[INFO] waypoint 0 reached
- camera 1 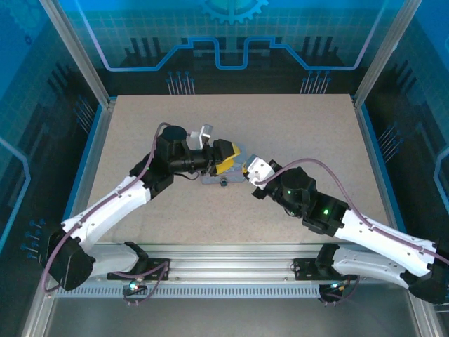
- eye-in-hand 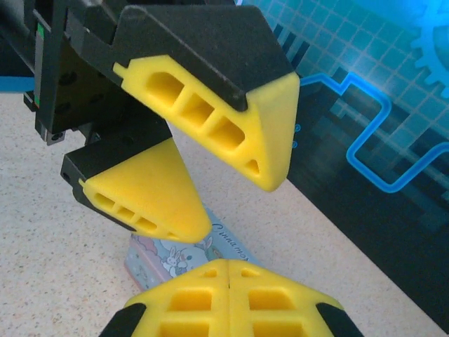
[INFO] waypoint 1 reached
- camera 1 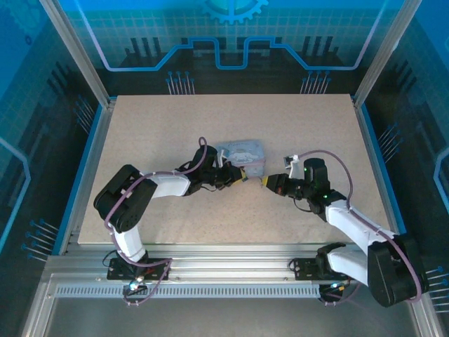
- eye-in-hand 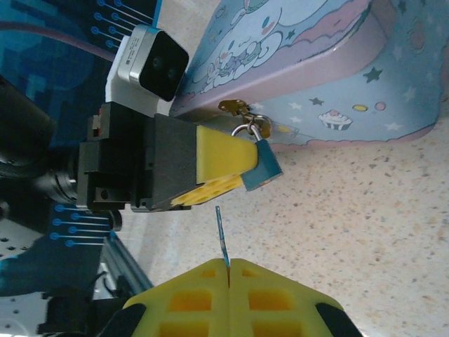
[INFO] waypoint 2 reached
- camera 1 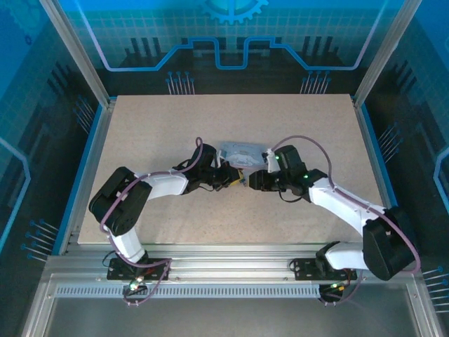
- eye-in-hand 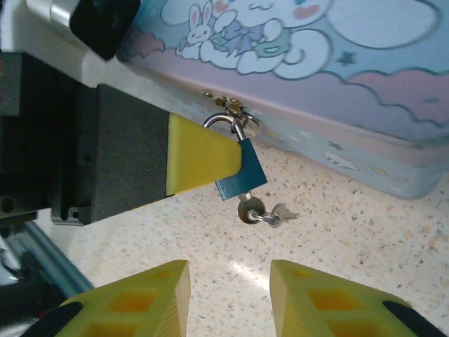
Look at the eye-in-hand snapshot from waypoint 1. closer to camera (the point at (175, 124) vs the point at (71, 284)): point at (175, 124)
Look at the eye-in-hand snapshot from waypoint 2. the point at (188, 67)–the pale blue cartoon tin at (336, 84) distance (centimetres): 6.9
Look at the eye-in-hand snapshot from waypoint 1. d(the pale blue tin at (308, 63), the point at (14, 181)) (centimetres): 23.0
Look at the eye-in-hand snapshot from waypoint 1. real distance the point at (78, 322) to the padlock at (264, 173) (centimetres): 42.2
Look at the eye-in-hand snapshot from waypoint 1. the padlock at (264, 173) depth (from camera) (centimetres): 16.4
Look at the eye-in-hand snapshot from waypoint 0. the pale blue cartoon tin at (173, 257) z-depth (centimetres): 34.4
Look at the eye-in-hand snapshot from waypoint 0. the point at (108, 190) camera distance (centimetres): 12.7
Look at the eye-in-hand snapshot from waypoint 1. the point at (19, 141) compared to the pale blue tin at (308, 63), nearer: pale blue tin at (308, 63)
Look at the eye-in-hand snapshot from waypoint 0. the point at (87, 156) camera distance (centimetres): 13.0
